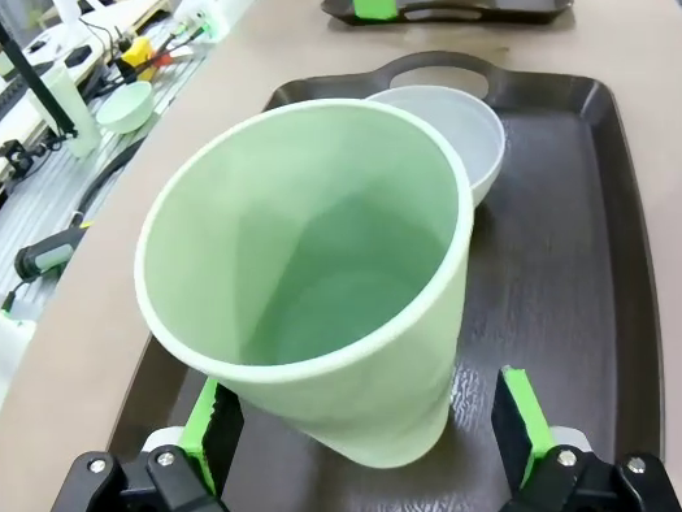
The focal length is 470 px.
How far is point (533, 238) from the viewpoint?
0.28m

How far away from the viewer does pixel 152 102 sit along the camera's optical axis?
742mm

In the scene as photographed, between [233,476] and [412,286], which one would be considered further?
[233,476]

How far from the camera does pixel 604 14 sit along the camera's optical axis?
422mm

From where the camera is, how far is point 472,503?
20.0 centimetres

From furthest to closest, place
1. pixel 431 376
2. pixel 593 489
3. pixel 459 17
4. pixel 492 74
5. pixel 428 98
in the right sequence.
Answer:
pixel 459 17 → pixel 492 74 → pixel 428 98 → pixel 431 376 → pixel 593 489

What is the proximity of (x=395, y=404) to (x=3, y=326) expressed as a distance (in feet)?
1.79

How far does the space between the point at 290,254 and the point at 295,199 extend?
0.02 meters

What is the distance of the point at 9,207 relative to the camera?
2.462ft

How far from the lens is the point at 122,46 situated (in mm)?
807

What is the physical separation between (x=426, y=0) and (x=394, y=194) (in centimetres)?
47.4

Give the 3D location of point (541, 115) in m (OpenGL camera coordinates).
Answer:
(0.161, 0.113, -0.344)

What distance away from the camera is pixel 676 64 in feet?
1.16

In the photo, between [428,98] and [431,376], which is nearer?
[431,376]

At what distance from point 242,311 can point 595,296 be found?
0.21 meters

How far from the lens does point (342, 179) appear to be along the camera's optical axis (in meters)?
0.14

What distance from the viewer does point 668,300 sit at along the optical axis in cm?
23.4

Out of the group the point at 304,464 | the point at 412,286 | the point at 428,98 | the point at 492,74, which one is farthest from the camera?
the point at 492,74

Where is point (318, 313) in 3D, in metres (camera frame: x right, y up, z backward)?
(-0.008, -0.020, -0.162)

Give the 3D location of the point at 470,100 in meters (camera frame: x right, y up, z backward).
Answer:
(0.083, 0.100, -0.284)

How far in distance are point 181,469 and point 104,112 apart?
811 mm

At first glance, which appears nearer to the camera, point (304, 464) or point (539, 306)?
point (304, 464)
